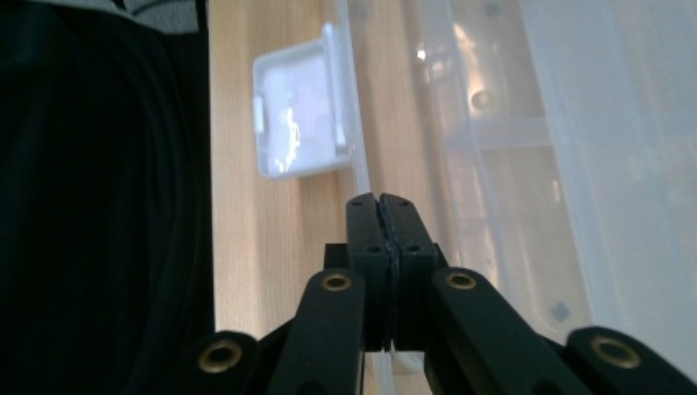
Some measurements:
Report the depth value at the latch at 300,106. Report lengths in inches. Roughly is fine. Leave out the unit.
7
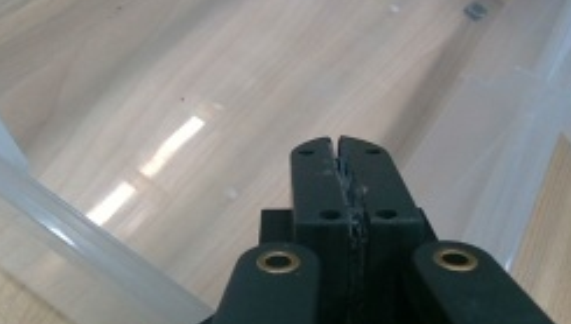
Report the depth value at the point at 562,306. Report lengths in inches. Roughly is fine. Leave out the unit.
8
